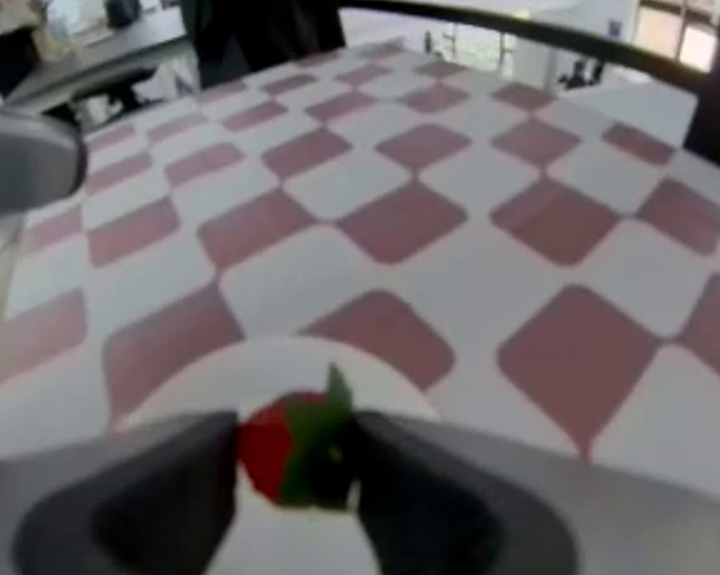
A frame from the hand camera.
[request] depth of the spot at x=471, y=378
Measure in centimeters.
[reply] The camera is 18.0 cm from the spot at x=471, y=378.
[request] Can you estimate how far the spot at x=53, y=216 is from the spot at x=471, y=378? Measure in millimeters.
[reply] approx 384 mm
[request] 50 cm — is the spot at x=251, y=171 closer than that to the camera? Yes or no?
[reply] yes
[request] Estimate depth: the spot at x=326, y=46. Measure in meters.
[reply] 0.644 m.
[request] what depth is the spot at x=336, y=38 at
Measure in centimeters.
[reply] Somewhere near 65.4 cm.
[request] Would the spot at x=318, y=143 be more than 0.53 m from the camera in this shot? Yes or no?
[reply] no
